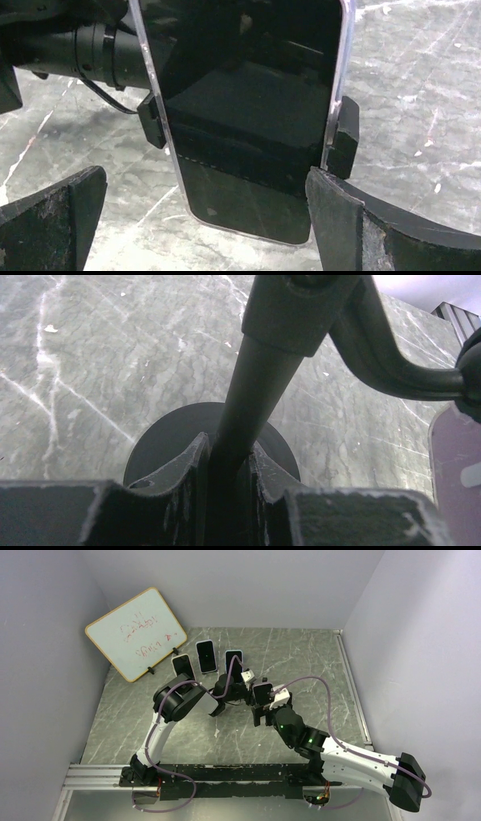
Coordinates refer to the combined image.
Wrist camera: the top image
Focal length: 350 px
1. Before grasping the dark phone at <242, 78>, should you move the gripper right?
yep
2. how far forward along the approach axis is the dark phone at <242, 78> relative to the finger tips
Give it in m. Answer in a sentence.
Along the gripper's pointing direction, the dark phone at <242, 78> lies ahead of the fingertips by 0.023 meters.
